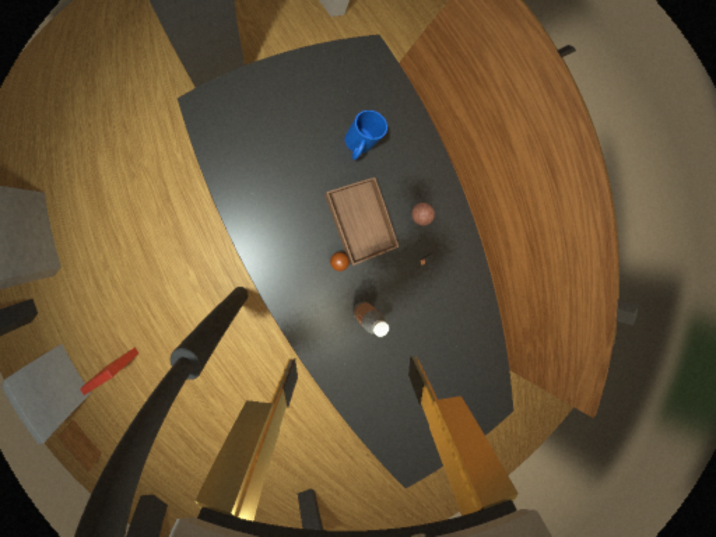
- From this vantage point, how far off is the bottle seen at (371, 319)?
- around 499 mm
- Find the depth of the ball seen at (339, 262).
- around 531 mm
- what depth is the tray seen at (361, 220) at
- around 573 mm
